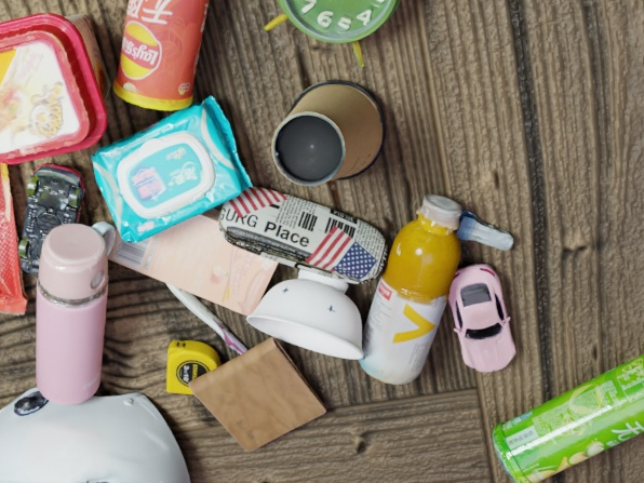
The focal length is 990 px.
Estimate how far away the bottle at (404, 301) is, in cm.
95.1
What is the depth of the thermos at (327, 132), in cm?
86.2
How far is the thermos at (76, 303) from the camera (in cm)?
95.9
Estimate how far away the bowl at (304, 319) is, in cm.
95.9
